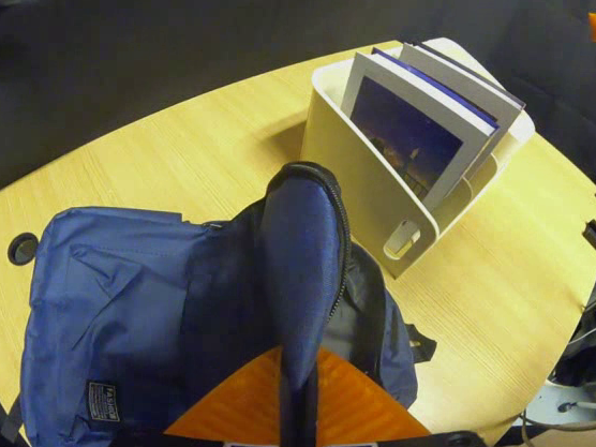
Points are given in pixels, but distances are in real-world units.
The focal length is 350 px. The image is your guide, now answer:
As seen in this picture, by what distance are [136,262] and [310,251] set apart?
0.809 feet

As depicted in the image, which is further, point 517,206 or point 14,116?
point 517,206

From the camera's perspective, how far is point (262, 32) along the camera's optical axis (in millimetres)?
496

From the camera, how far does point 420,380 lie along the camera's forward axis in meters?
0.370

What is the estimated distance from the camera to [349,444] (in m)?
0.074

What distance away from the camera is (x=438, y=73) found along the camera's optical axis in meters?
0.347

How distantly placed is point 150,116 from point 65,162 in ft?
0.591

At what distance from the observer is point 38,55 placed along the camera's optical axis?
0.264 m

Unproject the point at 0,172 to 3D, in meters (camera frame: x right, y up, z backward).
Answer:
(-0.460, 0.086, -0.378)

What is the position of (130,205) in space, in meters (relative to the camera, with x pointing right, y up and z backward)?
(-0.247, 0.029, -0.462)

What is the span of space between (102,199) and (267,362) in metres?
0.450

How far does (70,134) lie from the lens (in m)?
0.431

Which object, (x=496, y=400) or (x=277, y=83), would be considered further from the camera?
(x=277, y=83)

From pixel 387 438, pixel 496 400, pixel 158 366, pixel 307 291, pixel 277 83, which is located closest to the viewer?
pixel 387 438

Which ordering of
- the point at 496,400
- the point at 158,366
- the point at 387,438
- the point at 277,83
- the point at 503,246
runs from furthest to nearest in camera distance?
the point at 277,83 → the point at 503,246 → the point at 496,400 → the point at 158,366 → the point at 387,438

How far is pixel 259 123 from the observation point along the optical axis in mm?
575

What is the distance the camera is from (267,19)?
1.544 ft

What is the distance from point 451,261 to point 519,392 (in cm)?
25.8

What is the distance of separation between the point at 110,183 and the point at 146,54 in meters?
0.230

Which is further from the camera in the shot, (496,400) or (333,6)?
(333,6)

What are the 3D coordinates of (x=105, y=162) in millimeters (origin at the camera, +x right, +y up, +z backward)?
(-315, 112, -492)

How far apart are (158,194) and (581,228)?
0.808 m

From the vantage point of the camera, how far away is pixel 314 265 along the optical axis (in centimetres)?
13.8
